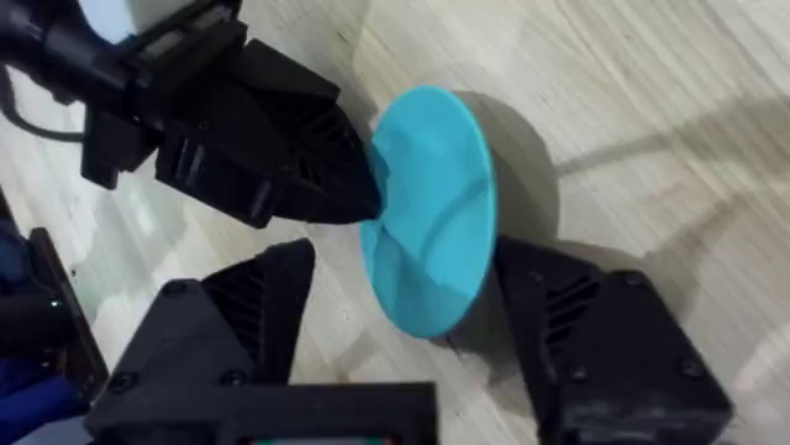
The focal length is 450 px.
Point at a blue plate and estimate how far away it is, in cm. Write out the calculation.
Position in the image: (428, 240)
Endpoints: (414, 335), (447, 92)
Apparent size = √((447 − 414)² + (335 − 92)²) = 245 px
True size ≈ 10.9 cm
Depth = focal length × true size ÷ apparent size = 450 × 10.9 ÷ 245 = 20.0 cm
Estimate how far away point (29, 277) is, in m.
0.518
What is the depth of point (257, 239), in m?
0.318
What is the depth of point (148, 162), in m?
0.385
